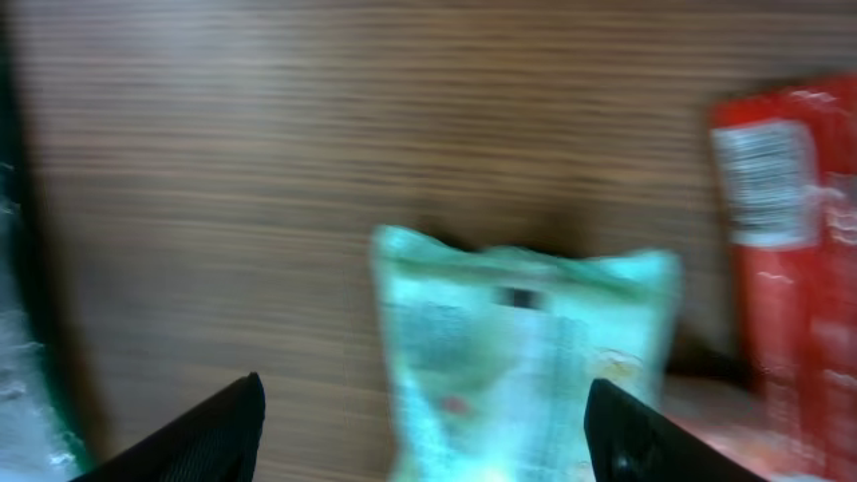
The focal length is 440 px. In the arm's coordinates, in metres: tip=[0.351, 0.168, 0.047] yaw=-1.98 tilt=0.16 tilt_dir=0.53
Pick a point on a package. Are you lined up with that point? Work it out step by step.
Package: pixel (784, 133)
Going straight down, the gripper lands at: (438, 331)
Gap right in the image: about 0.087 m
Gap up in the image: about 0.055 m
Image right, in the arm's axes = (cos(yaw), sin(yaw)) = (cos(-1.98), sin(-1.98)) = (-0.398, -0.917)
Image up, in the arm's axes = (-sin(yaw), cos(yaw)) = (0.917, -0.398)
Move = gap right * image right + gap up * image up = 0.087 * (-0.398, -0.917) + 0.055 * (0.917, -0.398) = (0.016, -0.102) m
Target = tip + move = (0.351, 0.168) + (0.016, -0.102) = (0.367, 0.066) m
Length of the move = sqrt(0.016^2 + (-0.102)^2) = 0.103 m
Lined up (within 0.02 m)? 0.103 >= 0.02, so no
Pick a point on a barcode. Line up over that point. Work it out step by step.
Barcode: pixel (763, 149)
Going straight down, the gripper lands at: (438, 331)
Gap right in the image: about 0.084 m
Gap up in the image: about 0.051 m
Image right, in the arm's axes = (cos(yaw), sin(yaw)) = (cos(-1.98), sin(-1.98)) = (-0.398, -0.917)
Image up, in the arm's axes = (-sin(yaw), cos(yaw)) = (0.917, -0.398)
Move = gap right * image right + gap up * image up = 0.084 * (-0.398, -0.917) + 0.051 * (0.917, -0.398) = (0.013, -0.097) m
Target = tip + move = (0.351, 0.168) + (0.013, -0.097) = (0.364, 0.071) m
Length of the move = sqrt(0.013^2 + (-0.097)^2) = 0.098 m
Lined up to begin with (within 0.02 m)? 0.098 >= 0.02, so no
